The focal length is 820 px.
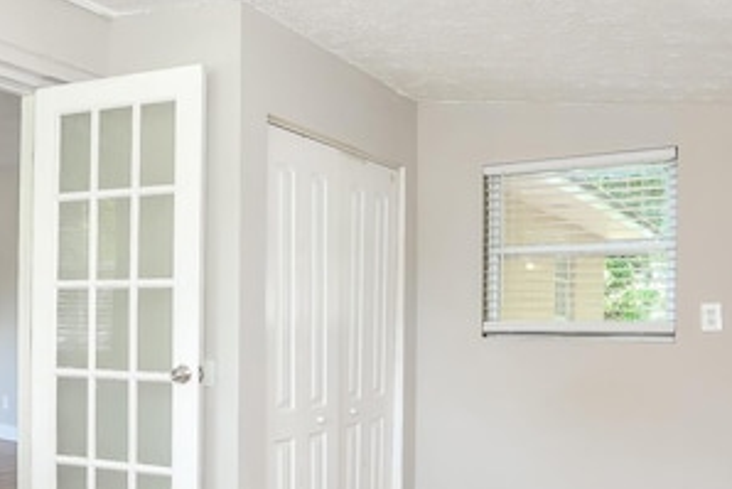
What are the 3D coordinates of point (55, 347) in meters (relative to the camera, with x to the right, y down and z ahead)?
(-1.26, 0.42, 3.17)

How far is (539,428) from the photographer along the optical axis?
4035mm

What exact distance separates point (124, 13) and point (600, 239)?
93.9 inches

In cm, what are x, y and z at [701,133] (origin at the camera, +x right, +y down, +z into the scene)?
(144, -46, 384)

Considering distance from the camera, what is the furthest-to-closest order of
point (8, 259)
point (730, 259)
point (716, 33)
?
point (8, 259) → point (730, 259) → point (716, 33)

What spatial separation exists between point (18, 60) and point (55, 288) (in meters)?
0.88

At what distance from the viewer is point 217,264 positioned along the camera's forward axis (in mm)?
3072

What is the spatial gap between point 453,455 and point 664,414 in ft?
3.43

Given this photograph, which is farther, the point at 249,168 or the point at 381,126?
the point at 381,126

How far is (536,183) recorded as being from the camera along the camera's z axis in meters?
4.24

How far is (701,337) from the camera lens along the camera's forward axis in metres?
3.75

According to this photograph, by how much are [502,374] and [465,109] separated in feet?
4.47

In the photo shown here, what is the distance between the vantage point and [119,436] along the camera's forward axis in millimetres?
3051

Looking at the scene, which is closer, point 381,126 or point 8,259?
point 381,126

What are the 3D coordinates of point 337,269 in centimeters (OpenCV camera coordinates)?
(-14, 12, 373)

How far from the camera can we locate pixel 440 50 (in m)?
3.45

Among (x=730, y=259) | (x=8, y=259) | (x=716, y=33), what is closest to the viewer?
(x=716, y=33)

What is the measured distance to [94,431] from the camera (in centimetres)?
309

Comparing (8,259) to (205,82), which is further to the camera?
(8,259)

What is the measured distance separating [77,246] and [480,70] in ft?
6.08

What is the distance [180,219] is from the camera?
9.80ft

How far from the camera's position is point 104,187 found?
3.15 metres

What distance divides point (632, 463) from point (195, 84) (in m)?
2.55
